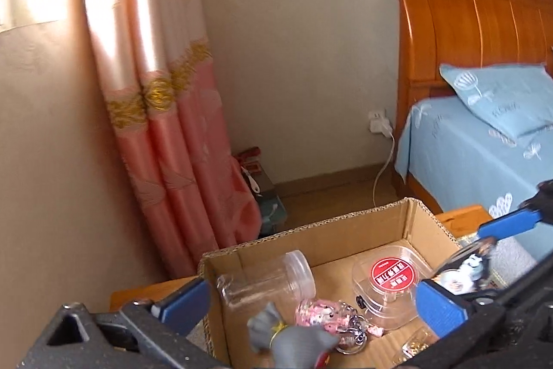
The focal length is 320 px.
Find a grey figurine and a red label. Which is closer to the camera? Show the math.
Grey figurine: pixel (296, 346), depth ≈ 24.4 cm
Red label: pixel (392, 274), depth ≈ 30.2 cm
Comparison: 24.4 < 30.2
Closer: grey figurine
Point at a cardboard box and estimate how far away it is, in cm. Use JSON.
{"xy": [332, 246], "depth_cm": 35.9}
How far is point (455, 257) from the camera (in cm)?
22.1
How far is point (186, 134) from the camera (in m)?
0.572
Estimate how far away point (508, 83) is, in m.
1.043
